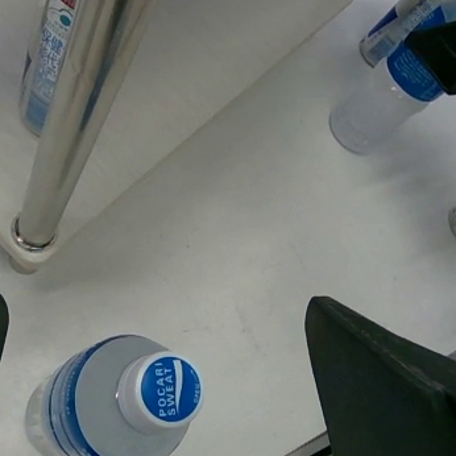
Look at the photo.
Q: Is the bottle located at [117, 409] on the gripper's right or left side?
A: left
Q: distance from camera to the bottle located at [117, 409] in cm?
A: 21cm
